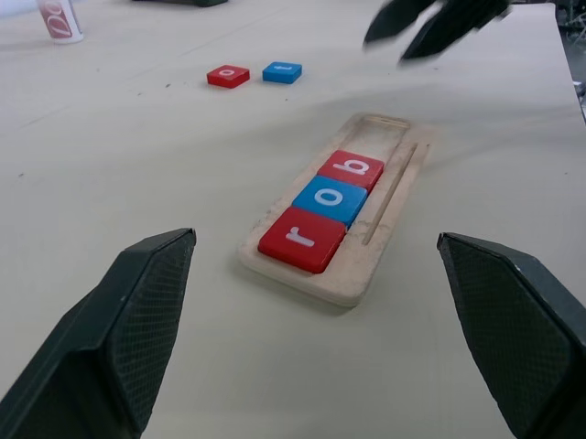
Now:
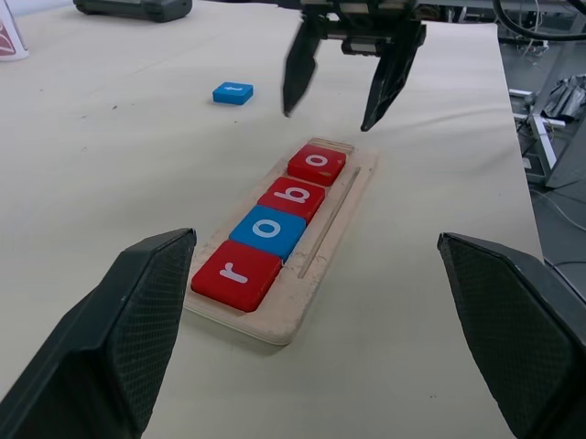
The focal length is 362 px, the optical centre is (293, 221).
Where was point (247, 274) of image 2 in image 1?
[313, 238]
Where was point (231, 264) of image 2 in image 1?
[296, 228]
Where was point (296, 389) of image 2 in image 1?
[366, 348]
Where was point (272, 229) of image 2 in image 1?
[334, 197]
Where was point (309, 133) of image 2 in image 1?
[362, 110]
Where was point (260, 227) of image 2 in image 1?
[322, 195]
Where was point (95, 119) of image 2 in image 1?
[150, 96]
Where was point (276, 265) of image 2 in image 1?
[340, 231]
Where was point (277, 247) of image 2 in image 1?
[341, 214]
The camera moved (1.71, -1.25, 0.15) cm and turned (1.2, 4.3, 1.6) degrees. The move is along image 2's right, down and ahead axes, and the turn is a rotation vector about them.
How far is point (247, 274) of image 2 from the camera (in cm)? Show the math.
In image 1: (313, 238)
Lens distortion: small
Corrected for the turn = (313, 238) rotated by (-1.2, -4.3, -1.6) degrees = (286, 245)
Disparity in x = 286 - 247 = 39 px
Pixels from centre = 286 - 293 = -7 px
Depth = (focal length · move right - pixels from centre · move ahead) / disparity = (362 · 1.71 - (-7) · 0.15) / 39 = (619.02 - (-1.05)) / 39 = 620.07 / 39 = 15.9 cm
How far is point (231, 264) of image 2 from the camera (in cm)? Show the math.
In image 1: (296, 228)
Lens distortion: small
Corrected for the turn = (296, 228) rotated by (-1.2, -4.3, -1.6) degrees = (269, 236)
Disparity in x = 269 - 231 = 38 px
Pixels from centre = 269 - 293 = -24 px
Depth = (focal length · move right - pixels from centre · move ahead) / disparity = (362 · 1.71 - (-24) · 0.15) / 38 = (619.02 - (-3.6)) / 38 = 622.62 / 38 = 16.4 cm
